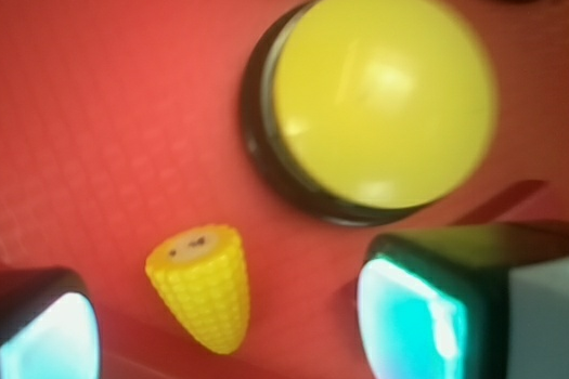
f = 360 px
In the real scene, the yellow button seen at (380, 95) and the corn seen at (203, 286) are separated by 78 millimeters, point to point.
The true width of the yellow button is 71 millimeters.
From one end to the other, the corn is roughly 41 millimeters.
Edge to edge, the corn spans 28 millimeters.
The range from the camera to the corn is 107 millimeters.
